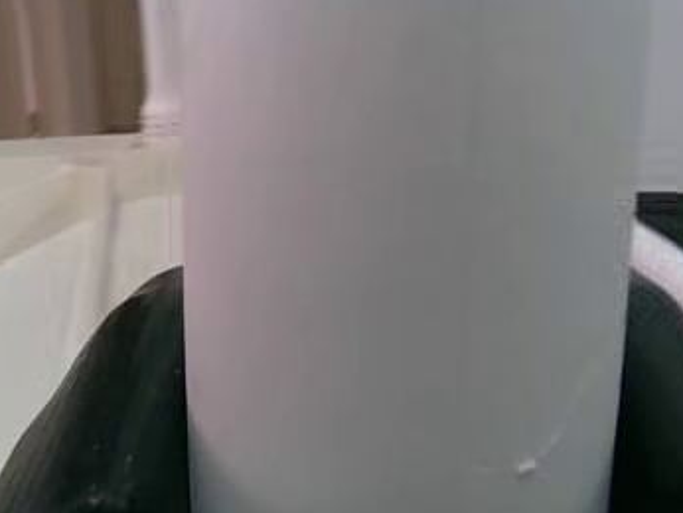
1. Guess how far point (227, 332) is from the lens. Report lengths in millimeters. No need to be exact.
about 61 millimeters
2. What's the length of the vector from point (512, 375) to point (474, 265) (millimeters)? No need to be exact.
about 9 millimeters
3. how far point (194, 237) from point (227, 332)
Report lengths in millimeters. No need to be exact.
about 8 millimeters
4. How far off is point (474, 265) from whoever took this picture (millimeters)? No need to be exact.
about 57 millimeters
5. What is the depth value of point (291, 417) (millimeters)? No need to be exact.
about 59 millimeters
